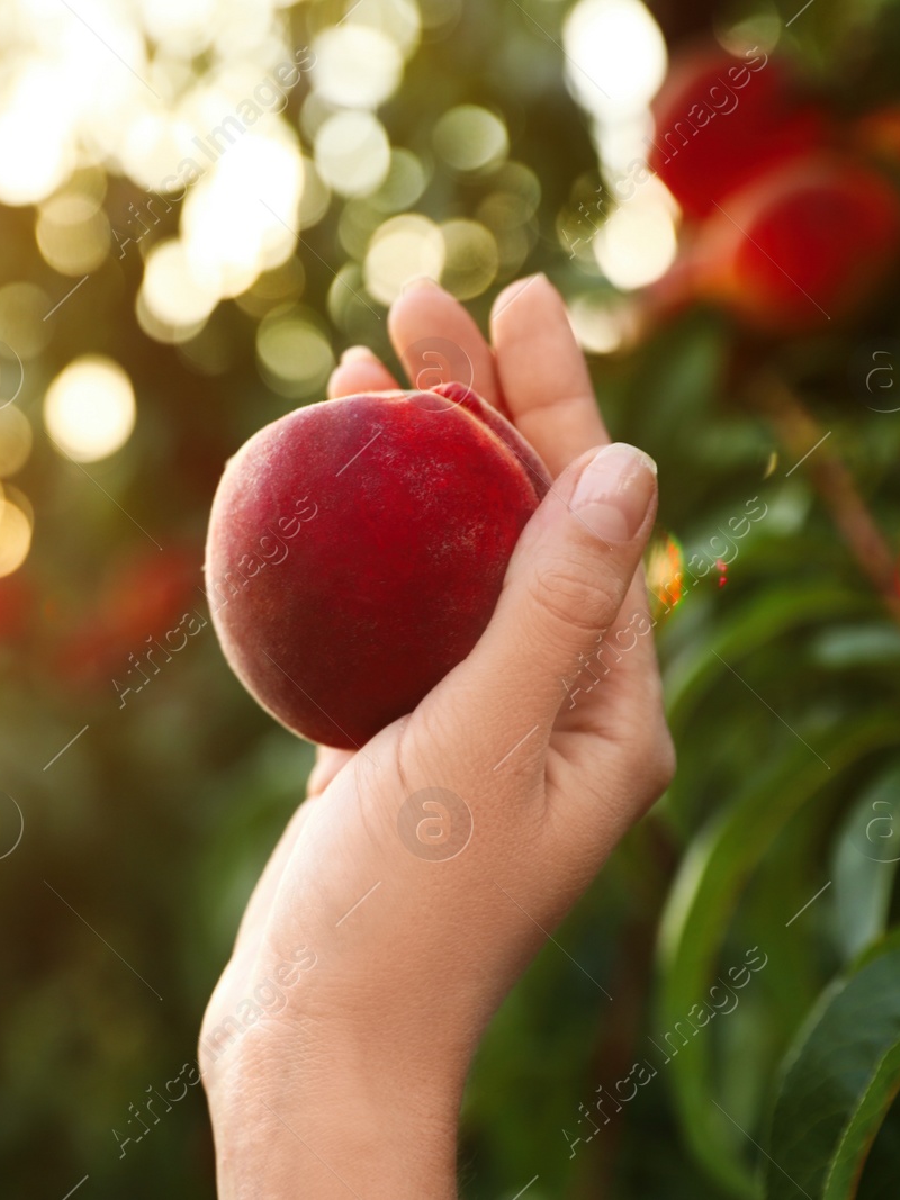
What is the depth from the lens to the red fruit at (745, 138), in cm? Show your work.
Edge pixels: (650, 166), (788, 81)
Physical size parallel to the image plane ≈ 3.5 cm
Size in the image = sqrt((788 - 650)^2 + (166 - 81)^2) = 162 px
Focal length ≈ 4050 px
Depth = focal length * physical size / size in the image = 4050 * 3.5 / 162 = 87.5 cm
